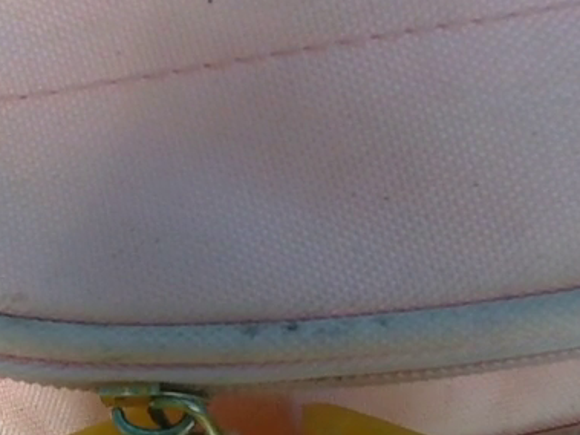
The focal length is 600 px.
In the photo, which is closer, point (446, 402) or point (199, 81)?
point (199, 81)

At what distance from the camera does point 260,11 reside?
60 millimetres

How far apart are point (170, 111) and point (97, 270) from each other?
0.78 inches

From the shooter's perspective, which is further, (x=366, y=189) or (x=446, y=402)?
(x=446, y=402)

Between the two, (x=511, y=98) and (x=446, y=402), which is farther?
(x=446, y=402)

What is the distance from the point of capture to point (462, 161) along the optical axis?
0.211ft

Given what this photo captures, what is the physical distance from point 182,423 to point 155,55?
0.04 m

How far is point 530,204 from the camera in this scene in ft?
0.21

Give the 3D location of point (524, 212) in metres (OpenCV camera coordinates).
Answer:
(0.025, -0.001, 0.066)

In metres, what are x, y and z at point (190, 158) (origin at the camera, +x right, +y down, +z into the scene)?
(-0.011, -0.006, 0.063)

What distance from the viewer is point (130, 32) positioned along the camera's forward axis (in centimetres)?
6.0

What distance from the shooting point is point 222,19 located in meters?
0.06

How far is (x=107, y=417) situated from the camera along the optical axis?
0.08 meters

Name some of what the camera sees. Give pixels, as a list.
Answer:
- small metal ring [158,417]

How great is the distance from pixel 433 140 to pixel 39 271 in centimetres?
4.6

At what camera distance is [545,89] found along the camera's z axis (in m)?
0.06

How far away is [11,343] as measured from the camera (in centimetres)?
6.3
